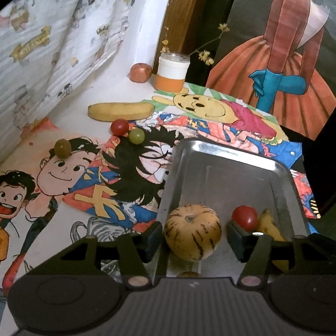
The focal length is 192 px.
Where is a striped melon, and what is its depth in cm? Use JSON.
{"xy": [192, 232], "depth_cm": 15.5}
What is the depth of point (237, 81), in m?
0.724
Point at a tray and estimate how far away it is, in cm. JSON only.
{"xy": [283, 168], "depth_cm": 32.6}
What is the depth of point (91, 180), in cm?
21.8
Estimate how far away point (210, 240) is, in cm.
15.5
